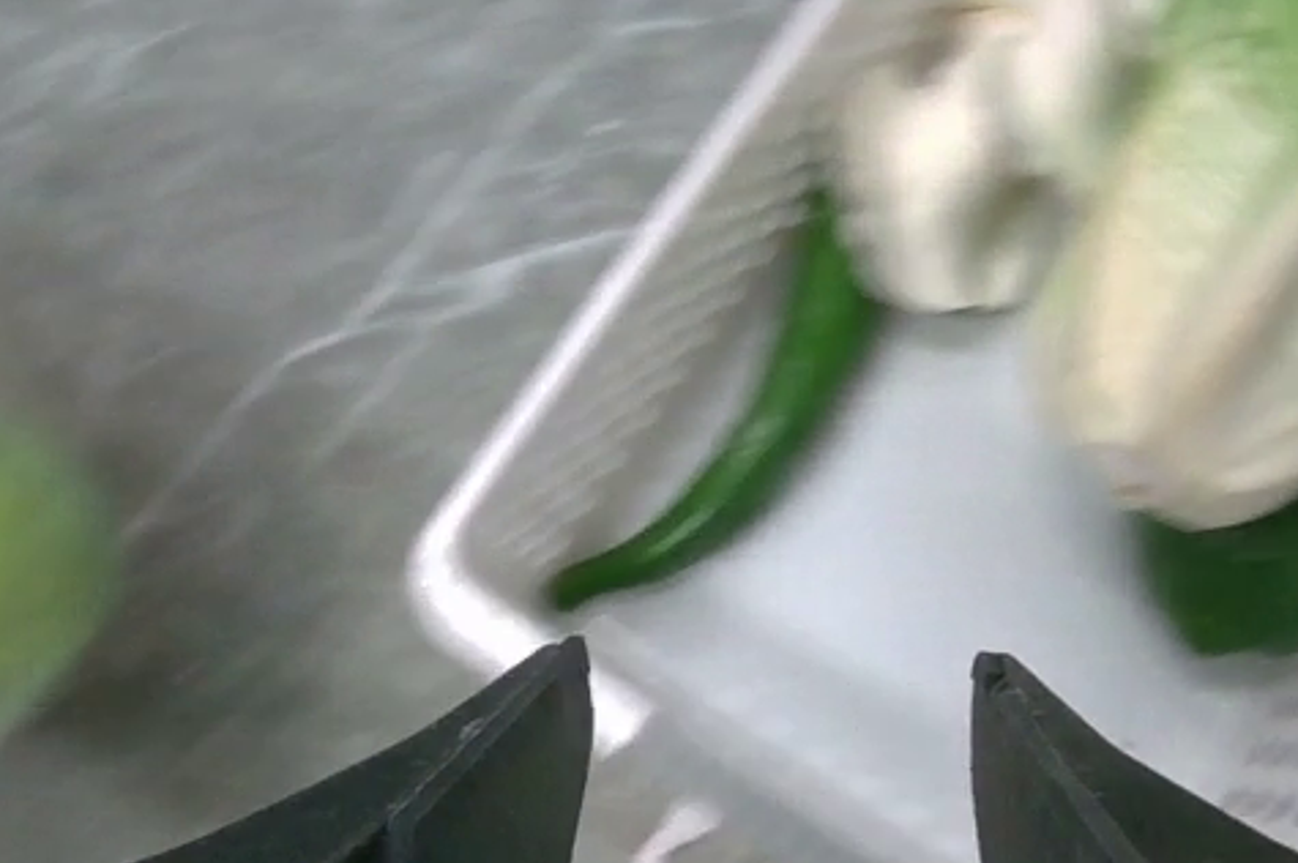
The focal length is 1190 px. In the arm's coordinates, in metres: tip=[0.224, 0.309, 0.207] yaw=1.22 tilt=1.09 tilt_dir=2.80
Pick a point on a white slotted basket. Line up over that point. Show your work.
White slotted basket: pixel (802, 722)
Going straight down, the gripper lands at: (827, 739)
Gap right in the image ~ -0.007 m
Gap up in the image ~ 0.005 m
Image right, in the arm's axes = (cos(yaw), sin(yaw)) = (cos(1.22), sin(1.22)) = (0.344, 0.939)
Image up, in the arm's axes = (-sin(yaw), cos(yaw)) = (-0.939, 0.344)
Move = gap right * image right + gap up * image up = -0.007 * (0.344, 0.939) + 0.005 * (-0.939, 0.344) = (-0.007, -0.005) m
Target = tip + move = (0.224, 0.309) + (-0.007, -0.005) = (0.217, 0.304) m
Length of the move = sqrt((-0.007)**2 + (-0.005)**2) = 0.009 m
Already lined up (within 0.02 m)? 0.009 < 0.02, so yes
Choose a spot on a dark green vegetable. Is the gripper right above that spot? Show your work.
Dark green vegetable: pixel (1269, 580)
Going straight down, the gripper lands at: (827, 739)
Gap right in the image ~ 0.111 m
Gap up in the image ~ 0.036 m
Image right, in the arm's axes = (cos(yaw), sin(yaw)) = (cos(1.22), sin(1.22)) = (0.344, 0.939)
Image up, in the arm's axes = (-sin(yaw), cos(yaw)) = (-0.939, 0.344)
Move = gap right * image right + gap up * image up = 0.111 * (0.344, 0.939) + 0.036 * (-0.939, 0.344) = (0.004, 0.117) m
Target = tip + move = (0.224, 0.309) + (0.004, 0.117) = (0.228, 0.426) m
Length of the move = sqrt(0.004**2 + 0.117**2) = 0.117 m
Lined up (within 0.02 m)? 0.117 >= 0.02, so no
